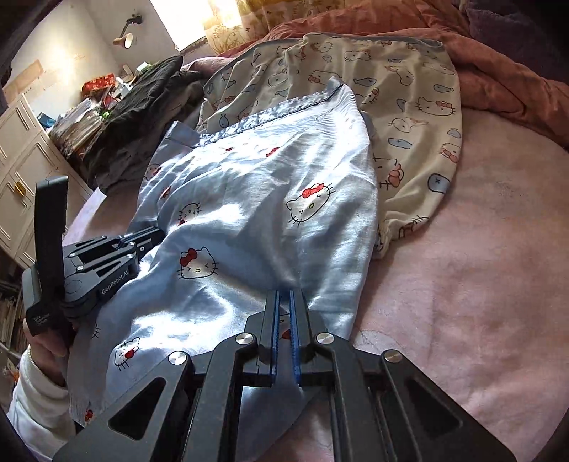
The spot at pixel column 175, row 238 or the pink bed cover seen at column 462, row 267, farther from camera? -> spot at pixel column 175, row 238
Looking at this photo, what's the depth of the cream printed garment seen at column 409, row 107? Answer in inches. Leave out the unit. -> 7.8
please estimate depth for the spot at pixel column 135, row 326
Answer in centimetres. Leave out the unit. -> 12.2
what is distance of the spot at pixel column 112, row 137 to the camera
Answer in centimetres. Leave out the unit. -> 24.9
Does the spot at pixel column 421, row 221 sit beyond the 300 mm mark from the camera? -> Nope.
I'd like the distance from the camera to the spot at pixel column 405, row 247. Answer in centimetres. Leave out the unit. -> 11.7
